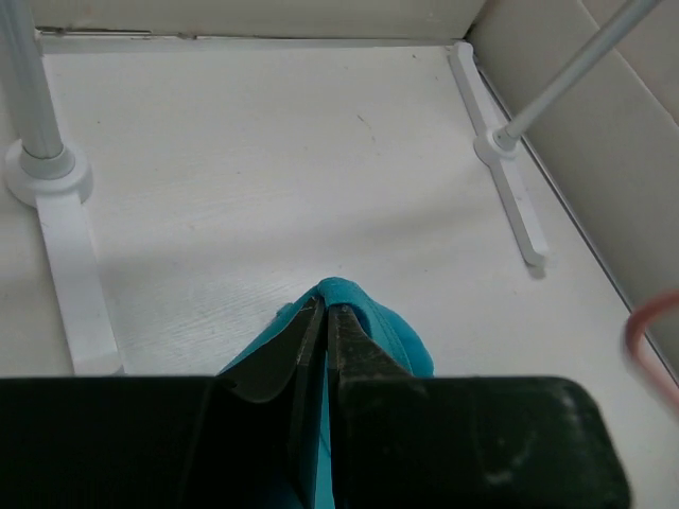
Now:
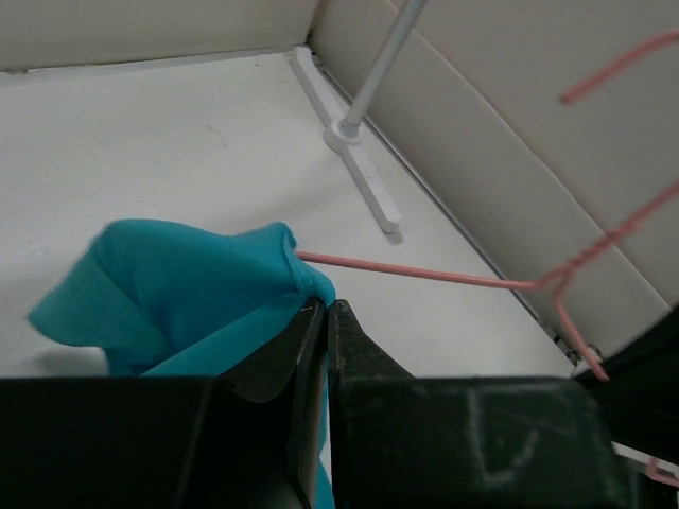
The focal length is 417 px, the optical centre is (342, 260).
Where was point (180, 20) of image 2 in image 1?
[349, 0]
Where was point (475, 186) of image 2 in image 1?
[638, 227]
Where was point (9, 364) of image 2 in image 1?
[143, 337]
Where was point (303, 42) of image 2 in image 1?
[462, 37]
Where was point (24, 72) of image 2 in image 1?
[194, 38]
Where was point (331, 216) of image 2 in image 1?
[471, 235]
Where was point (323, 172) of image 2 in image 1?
[468, 184]
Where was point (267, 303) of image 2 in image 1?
moved
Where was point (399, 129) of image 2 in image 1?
[554, 148]
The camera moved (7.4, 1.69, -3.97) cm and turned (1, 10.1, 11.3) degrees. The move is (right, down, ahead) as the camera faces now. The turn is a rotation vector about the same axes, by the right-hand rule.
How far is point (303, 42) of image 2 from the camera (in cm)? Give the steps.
In image 1: (462, 37)
Lens distortion: small
With the camera's turn undone = (462, 37) rotated by (-1, -10.1, -11.3) degrees = (342, 40)
Disparity in x = 342 - 303 = 39 px
Pixels from centre = 342 - 342 = 0 px
Depth = (focal length · move right - pixels from centre · move ahead) / disparity = (417 · 7.4 - 0 · (-3.97)) / 39 = (3085.8 - 0) / 39 = 3085.8 / 39 = 79.1 cm
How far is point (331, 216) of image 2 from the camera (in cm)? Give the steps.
In image 1: (471, 235)
Lens distortion: small
With the camera's turn undone = (471, 235) rotated by (-1, -10.1, -11.3) degrees = (388, 226)
Disparity in x = 388 - 331 = 57 px
Pixels from centre = 388 - 342 = 46 px
Depth = (focal length · move right - pixels from centre · move ahead) / disparity = (417 · 7.4 - 46 · (-3.97)) / 57 = (3085.8 - (-182.62)) / 57 = 3268.42 / 57 = 57.3 cm
